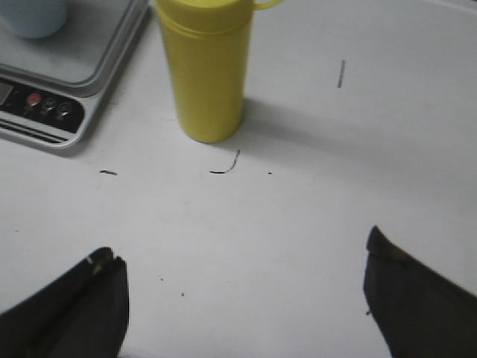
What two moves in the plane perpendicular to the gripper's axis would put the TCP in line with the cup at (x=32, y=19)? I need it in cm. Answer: It's 17.8 centimetres left and 8.1 centimetres up in the gripper's frame.
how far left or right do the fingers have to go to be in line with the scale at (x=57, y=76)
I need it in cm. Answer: 16.5 centimetres left, more or less.
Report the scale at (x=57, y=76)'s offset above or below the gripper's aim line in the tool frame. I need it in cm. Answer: Move 3.3 centimetres up.
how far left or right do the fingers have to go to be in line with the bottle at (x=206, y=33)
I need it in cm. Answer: 2.2 centimetres left, more or less.
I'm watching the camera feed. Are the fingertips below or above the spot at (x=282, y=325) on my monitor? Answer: In the photo, the fingertips are above the spot at (x=282, y=325).
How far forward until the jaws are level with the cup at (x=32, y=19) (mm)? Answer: Still 239 millimetres.
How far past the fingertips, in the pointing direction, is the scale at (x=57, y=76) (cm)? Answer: 23.9 centimetres more.
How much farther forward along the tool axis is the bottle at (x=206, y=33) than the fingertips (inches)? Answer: Roughly 5.5 inches.
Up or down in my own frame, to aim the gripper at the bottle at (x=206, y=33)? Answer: The gripper should go up.
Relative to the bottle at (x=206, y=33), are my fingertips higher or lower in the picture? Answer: The fingertips are lower in the picture.
